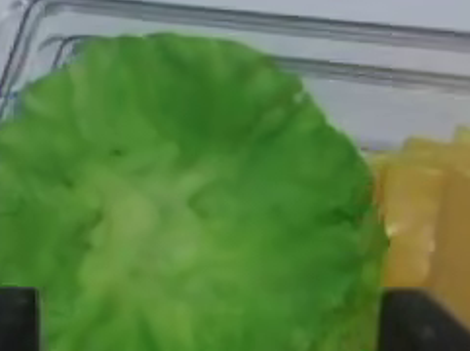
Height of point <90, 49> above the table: 59 mm
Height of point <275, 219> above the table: 38 mm
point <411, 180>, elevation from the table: 33 mm
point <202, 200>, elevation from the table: 38 mm
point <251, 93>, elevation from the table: 46 mm
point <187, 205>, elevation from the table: 38 mm
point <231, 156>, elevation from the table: 39 mm
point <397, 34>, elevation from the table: 0 mm
